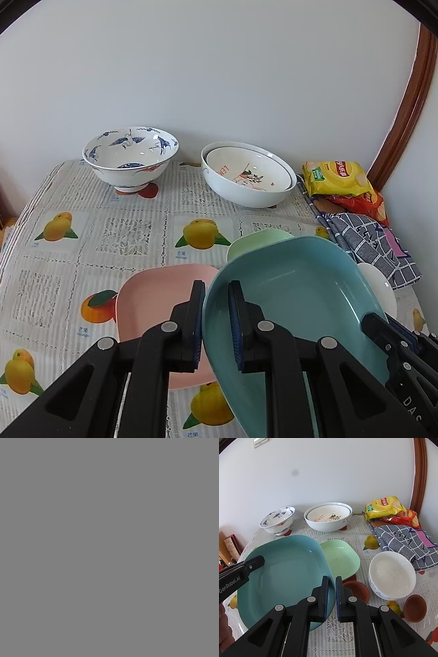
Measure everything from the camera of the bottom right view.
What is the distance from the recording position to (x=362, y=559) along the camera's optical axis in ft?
0.982

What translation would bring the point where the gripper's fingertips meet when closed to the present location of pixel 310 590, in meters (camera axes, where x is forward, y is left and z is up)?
(0.003, 0.031, -0.015)

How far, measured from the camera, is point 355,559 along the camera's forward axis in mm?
282

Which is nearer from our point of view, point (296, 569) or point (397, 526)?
point (296, 569)

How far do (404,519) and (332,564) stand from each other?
36.3 cm

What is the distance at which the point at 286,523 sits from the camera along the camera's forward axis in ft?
1.291

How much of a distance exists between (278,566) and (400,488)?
25.88 inches

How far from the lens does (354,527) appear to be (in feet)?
1.370

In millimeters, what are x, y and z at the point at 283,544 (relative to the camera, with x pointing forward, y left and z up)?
(162, 75, 6)

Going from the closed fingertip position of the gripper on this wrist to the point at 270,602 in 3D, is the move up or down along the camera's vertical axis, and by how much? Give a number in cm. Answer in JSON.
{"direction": "down", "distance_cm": 3.6}

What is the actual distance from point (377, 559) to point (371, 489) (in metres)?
0.403

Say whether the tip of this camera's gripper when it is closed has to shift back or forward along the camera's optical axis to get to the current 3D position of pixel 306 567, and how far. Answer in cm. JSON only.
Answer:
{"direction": "forward", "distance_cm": 2.2}

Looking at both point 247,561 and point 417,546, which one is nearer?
point 247,561

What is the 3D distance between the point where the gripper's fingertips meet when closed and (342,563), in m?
0.172

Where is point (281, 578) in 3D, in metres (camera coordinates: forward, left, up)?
(0.142, 0.072, -0.047)

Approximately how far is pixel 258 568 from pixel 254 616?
0.253ft

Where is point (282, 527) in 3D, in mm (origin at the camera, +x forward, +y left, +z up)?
(394, 190, 82)

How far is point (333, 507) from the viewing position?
472 millimetres

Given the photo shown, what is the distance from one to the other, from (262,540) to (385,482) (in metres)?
0.687

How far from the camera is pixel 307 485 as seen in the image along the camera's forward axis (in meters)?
0.430

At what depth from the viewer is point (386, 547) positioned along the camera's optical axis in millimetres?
284

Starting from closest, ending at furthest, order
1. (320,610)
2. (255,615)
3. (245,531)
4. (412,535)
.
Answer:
(320,610)
(255,615)
(412,535)
(245,531)

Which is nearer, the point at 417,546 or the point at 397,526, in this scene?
the point at 417,546

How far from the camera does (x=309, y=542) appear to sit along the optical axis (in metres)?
0.155

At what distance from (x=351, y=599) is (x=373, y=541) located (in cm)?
31.1

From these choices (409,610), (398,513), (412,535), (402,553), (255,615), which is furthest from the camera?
(398,513)

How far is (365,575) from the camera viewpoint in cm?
26.0
